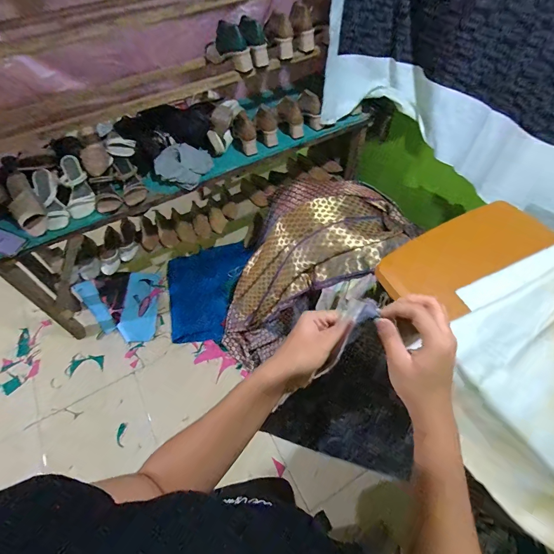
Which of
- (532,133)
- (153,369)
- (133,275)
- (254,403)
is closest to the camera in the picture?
(254,403)

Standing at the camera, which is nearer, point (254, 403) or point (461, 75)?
point (254, 403)

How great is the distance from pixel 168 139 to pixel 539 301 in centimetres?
126.5

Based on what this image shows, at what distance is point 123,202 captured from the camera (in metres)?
1.109

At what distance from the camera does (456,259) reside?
0.777 meters

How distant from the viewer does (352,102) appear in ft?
4.193

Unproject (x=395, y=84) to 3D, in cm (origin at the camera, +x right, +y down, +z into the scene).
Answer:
(46.8, -75.9, 123.2)

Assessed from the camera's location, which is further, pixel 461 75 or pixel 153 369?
pixel 153 369

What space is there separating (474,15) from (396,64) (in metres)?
0.312

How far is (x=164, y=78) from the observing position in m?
1.149

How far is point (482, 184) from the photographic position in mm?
1040

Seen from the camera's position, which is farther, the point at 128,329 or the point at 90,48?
the point at 128,329

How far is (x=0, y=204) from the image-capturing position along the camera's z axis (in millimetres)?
1059

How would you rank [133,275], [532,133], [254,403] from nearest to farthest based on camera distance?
[254,403] → [532,133] → [133,275]

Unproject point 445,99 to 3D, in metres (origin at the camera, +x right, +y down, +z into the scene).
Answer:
(0.600, -0.630, 1.109)

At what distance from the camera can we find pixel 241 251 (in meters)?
1.709

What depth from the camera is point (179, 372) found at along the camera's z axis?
55.47 inches

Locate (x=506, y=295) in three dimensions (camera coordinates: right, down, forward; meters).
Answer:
(0.519, 0.042, 0.705)

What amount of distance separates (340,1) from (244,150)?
580 millimetres

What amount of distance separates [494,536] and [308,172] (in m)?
1.746

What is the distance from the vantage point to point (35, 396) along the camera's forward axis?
137.6 centimetres

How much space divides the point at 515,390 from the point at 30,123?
156.4cm

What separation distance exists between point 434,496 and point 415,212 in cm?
136.2
